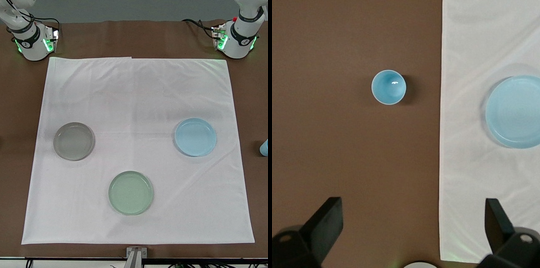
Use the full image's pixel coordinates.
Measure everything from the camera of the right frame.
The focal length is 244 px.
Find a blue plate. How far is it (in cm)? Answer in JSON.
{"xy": [523, 111], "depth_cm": 61.0}
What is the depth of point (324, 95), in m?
0.626
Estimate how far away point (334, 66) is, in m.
0.613
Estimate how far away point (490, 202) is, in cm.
14.4
